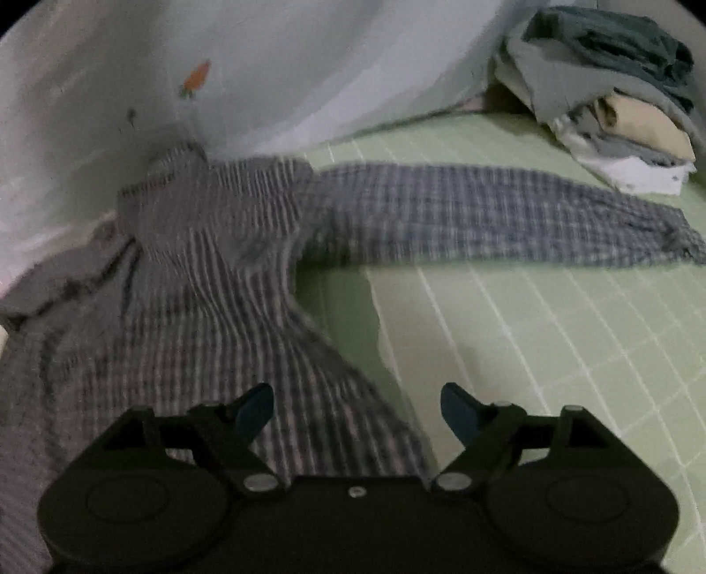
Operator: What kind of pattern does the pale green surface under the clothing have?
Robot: White grid lines
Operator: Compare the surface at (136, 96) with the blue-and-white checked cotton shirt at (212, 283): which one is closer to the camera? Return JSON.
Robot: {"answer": "blue-and-white checked cotton shirt at (212, 283)"}
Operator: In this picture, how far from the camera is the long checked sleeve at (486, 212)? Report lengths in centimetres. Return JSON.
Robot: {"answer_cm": 26.8}
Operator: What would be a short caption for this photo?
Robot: Gripper above a spread-out checked shirt
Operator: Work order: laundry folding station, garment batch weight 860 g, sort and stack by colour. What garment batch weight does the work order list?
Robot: 860 g
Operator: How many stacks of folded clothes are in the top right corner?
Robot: One
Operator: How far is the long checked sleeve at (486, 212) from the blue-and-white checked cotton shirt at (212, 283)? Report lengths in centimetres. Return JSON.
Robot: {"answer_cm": 24.0}
